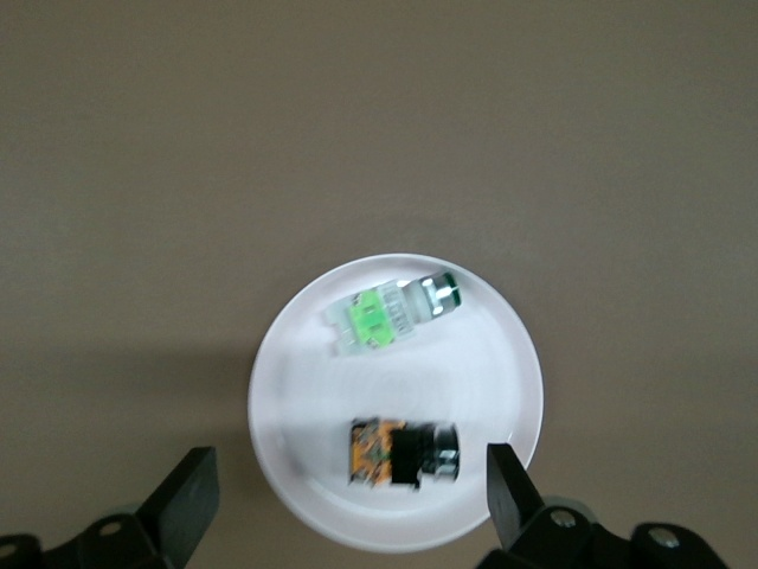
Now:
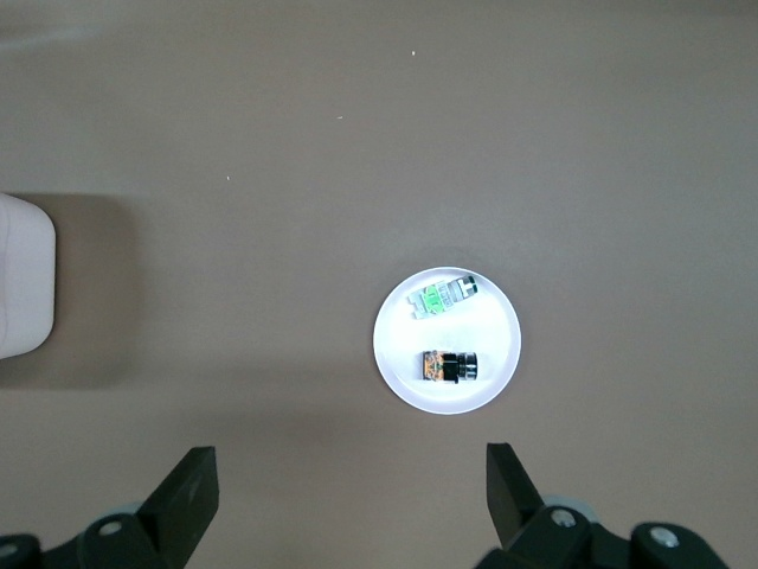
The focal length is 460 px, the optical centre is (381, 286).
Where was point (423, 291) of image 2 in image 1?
[353, 300]
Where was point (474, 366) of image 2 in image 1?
[453, 454]
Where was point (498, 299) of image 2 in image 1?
[499, 318]
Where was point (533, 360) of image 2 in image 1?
[563, 437]
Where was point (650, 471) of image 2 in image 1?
out of view
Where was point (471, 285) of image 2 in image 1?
[450, 290]
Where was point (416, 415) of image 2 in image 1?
[336, 549]
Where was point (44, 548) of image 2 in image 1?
on the gripper
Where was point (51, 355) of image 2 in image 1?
out of view
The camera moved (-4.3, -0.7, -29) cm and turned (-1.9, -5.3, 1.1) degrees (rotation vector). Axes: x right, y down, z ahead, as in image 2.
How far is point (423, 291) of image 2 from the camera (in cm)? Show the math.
Same point in image 1: (353, 300)
Lens distortion: small
With the camera's turn undone = (353, 300) rotated by (1.9, 5.3, -1.1) degrees = (396, 285)
Shift in x = 396 - 423 = -27 px
Pixels from centre = 396 - 381 = 15 px
Depth = (focal length * move right - pixels from centre * move ahead) / shift = (460 * (-4.3) - 15 * (-29)) / (-27) = (-1978 - (-435)) / (-27) = -1543 / (-27) = 57.1 cm
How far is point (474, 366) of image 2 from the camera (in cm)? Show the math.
Same point in image 1: (453, 454)
Lens distortion: small
With the camera's turn undone = (453, 454) rotated by (1.9, 5.3, -1.1) degrees = (499, 438)
Shift in y = 438 - 366 = 72 px
Pixels from centre = 438 - 286 = 152 px
Depth = (focal length * move down - pixels from centre * move ahead) / shift = (460 * (-0.7) - 152 * (-29)) / 72 = (-322 - (-4408)) / 72 = 4086 / 72 = 56.8 cm
